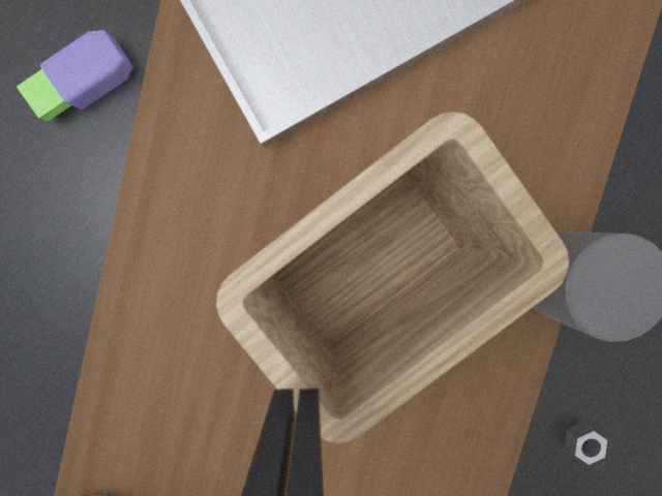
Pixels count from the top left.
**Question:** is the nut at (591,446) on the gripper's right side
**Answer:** yes

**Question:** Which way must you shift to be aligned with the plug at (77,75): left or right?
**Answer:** Left for the plug at (77,75).

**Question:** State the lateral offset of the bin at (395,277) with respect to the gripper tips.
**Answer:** About 4.3 centimeters to the right.

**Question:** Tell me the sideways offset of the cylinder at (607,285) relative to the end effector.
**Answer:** Best guess: 12.6 centimeters to the right.

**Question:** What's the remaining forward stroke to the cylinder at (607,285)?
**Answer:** Approx. 5.5 centimeters.

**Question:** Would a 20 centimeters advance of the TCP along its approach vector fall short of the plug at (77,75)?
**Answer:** no

